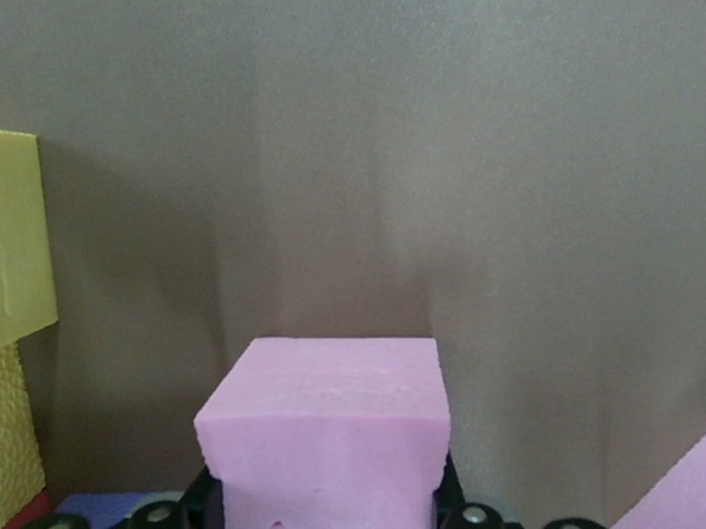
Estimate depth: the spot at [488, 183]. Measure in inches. 6.7
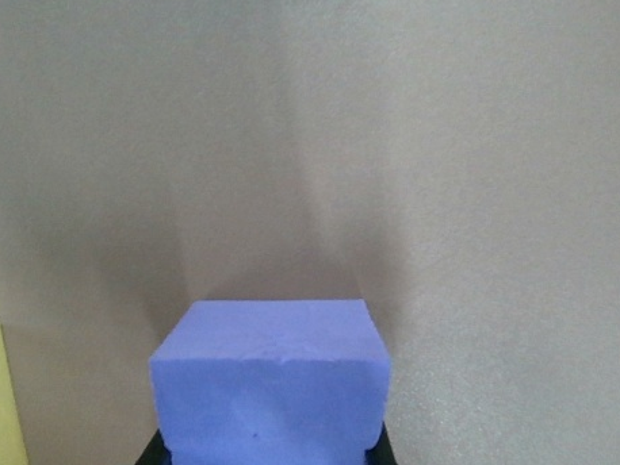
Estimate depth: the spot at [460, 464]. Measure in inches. 7.4
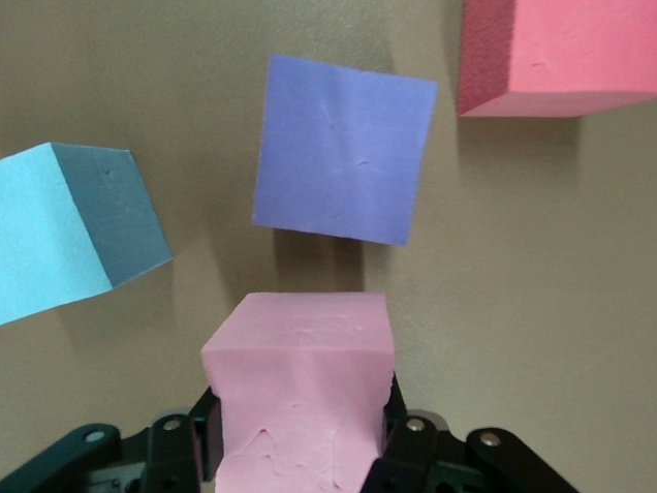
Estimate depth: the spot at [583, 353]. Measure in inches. 8.7
